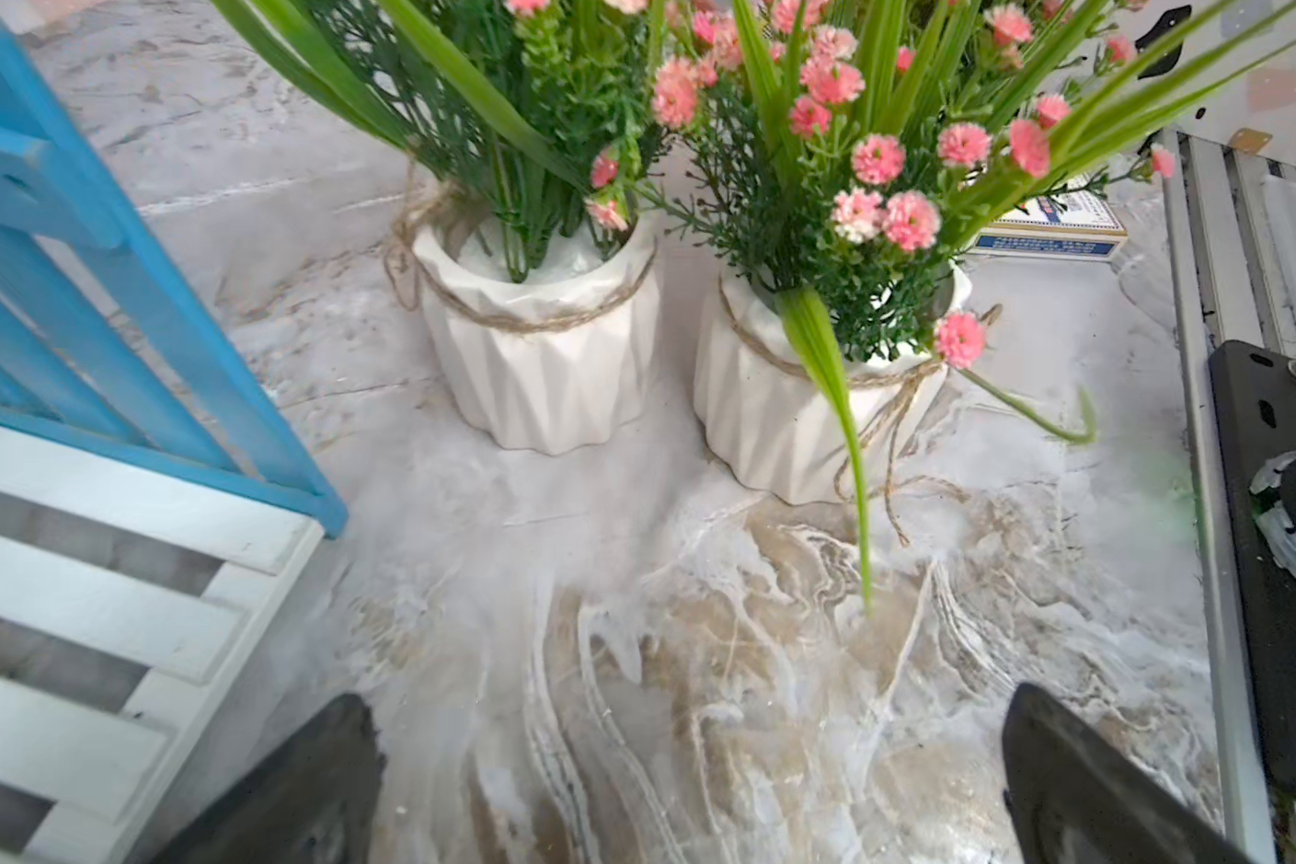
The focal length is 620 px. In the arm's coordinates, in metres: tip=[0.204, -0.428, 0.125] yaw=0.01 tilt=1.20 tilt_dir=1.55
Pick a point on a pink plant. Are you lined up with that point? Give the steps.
Pink plant: pixel (911, 215)
Where the gripper would land, going straight down: (656, 827)
Error right in the picture ≈ 0.040 m
Error up in the picture ≈ 0.076 m
Picture right, in the arm's axes = (cos(yaw), sin(yaw)) = (cos(0.01), sin(0.01)) = (1.000, 0.010)
Picture up, in the arm's axes = (-sin(yaw), cos(yaw)) = (-0.010, 1.000)
Move = error right × picture right + error up × picture up = 0.040 × (1.000, 0.010) + 0.076 × (-0.010, 1.000) = (0.039, 0.076) m
New position = tip + move = (0.204, -0.428) + (0.039, 0.076) = (0.243, -0.352) m
Length of the move = √(0.039² + 0.076²) = 0.085 m
Lined up (within 0.02 m)? 0.085 ≥ 0.02, so no
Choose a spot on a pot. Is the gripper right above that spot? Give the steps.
Pot: pixel (770, 422)
Where the gripper would land, going straight down: (656, 827)
Error right in the picture ≈ 0.033 m
Error up in the picture ≈ 0.103 m
Picture right, in the arm's axes = (cos(yaw), sin(yaw)) = (cos(0.01), sin(0.01)) = (1.000, 0.010)
Picture up, in the arm's axes = (-sin(yaw), cos(yaw)) = (-0.010, 1.000)
Move = error right × picture right + error up × picture up = 0.033 × (1.000, 0.010) + 0.103 × (-0.010, 1.000) = (0.032, 0.103) m
New position = tip + move = (0.204, -0.428) + (0.032, 0.103) = (0.236, -0.325) m
Length of the move = √(0.032² + 0.103²) = 0.108 m
Lined up (within 0.02 m)? 0.108 ≥ 0.02, so no
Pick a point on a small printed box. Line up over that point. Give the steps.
Small printed box: pixel (1071, 226)
Where the gripper would land, going straight down: (656, 827)
Error right in the picture ≈ 0.220 m
Error up in the picture ≈ 0.258 m
Picture right, in the arm's axes = (cos(yaw), sin(yaw)) = (cos(0.01), sin(0.01)) = (1.000, 0.010)
Picture up, in the arm's axes = (-sin(yaw), cos(yaw)) = (-0.010, 1.000)
Move = error right × picture right + error up × picture up = 0.220 × (1.000, 0.010) + 0.258 × (-0.010, 1.000) = (0.217, 0.260) m
New position = tip + move = (0.204, -0.428) + (0.217, 0.260) = (0.421, -0.168) m
Length of the move = √(0.217² + 0.260²) = 0.339 m
Lined up before the move (within 0.02 m)? 0.339 ≥ 0.02, so no
